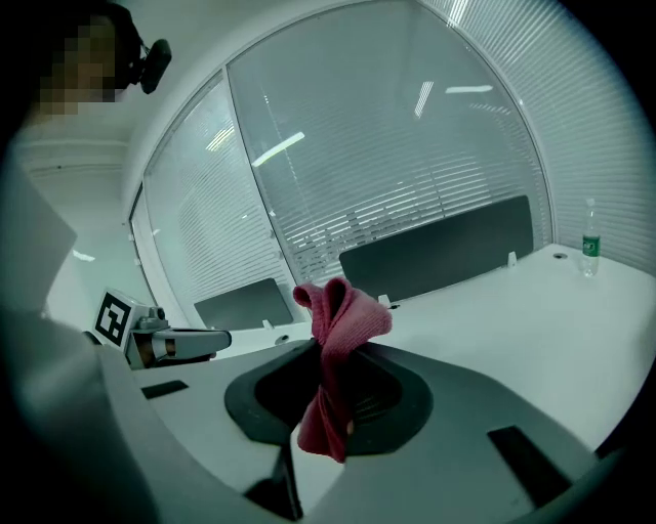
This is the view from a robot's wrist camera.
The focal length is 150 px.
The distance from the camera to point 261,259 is 0.696 m.
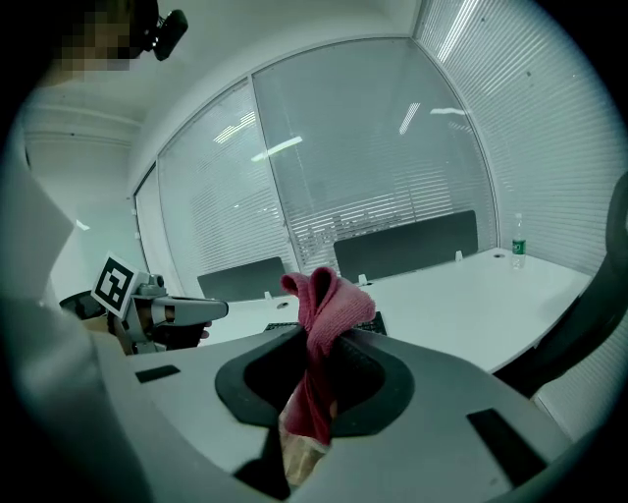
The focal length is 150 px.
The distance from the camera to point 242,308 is 0.832 m.
